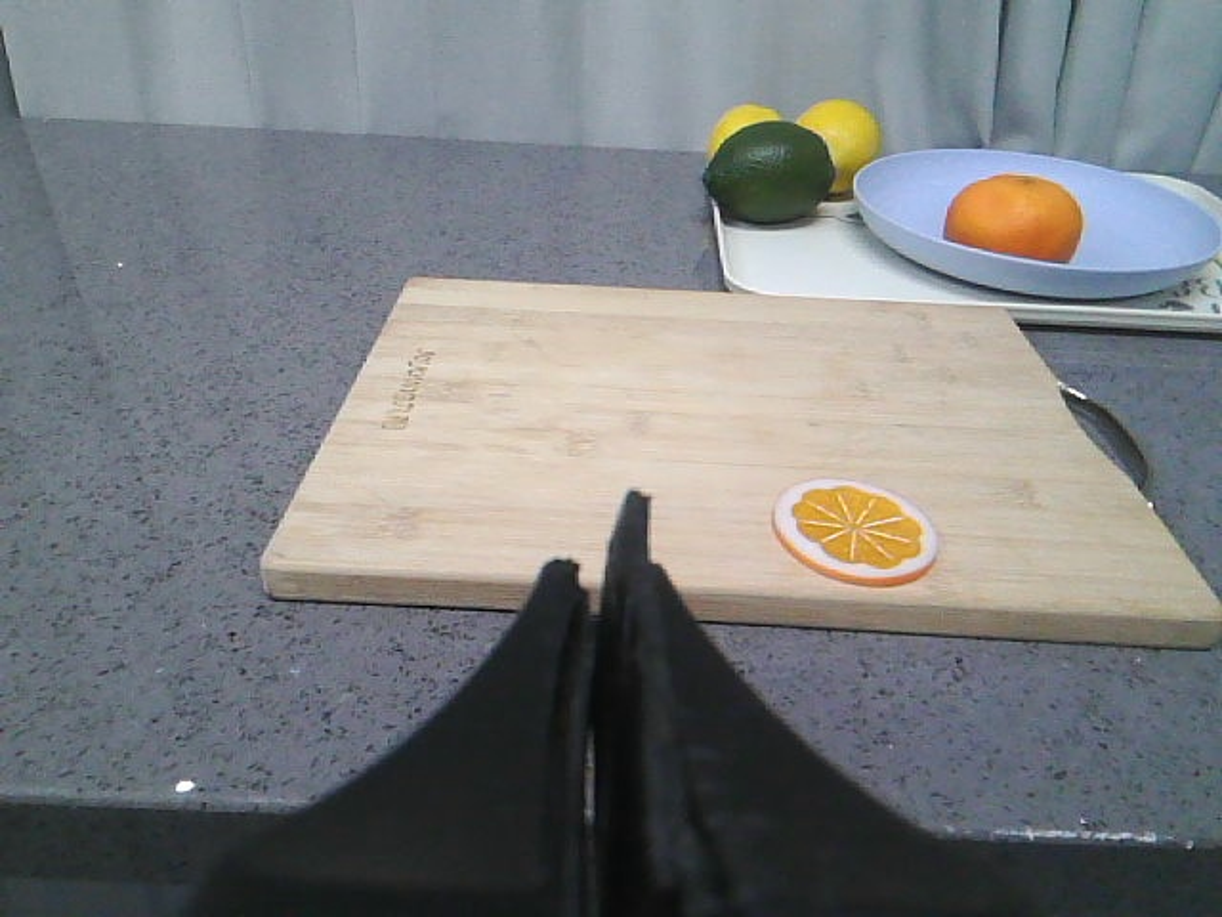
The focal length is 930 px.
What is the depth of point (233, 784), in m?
0.265
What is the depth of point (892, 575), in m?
0.320
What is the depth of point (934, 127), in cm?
80.1
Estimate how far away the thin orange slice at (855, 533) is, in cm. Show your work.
Actual size ≈ 5.7 cm
Opposite edges: (774, 513), (935, 553)
Size in the image = √((935 - 774)² + (553 - 513)²) = 166 px
Distance from the camera = focal length × actual size / size in the image = 930 × 5.7 / 166 = 31.9 cm
